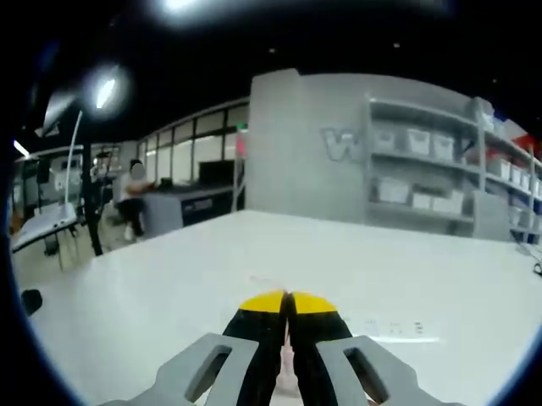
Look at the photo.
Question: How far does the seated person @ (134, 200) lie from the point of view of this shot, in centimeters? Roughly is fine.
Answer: 185 cm

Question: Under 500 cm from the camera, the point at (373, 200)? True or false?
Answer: true

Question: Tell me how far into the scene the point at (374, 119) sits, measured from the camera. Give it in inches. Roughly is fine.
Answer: 74 in

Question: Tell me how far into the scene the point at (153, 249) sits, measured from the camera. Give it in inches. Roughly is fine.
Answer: 16 in

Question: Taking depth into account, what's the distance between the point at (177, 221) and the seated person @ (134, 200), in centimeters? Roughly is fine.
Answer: 93 cm

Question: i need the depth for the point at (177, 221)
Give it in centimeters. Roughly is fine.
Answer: 176 cm

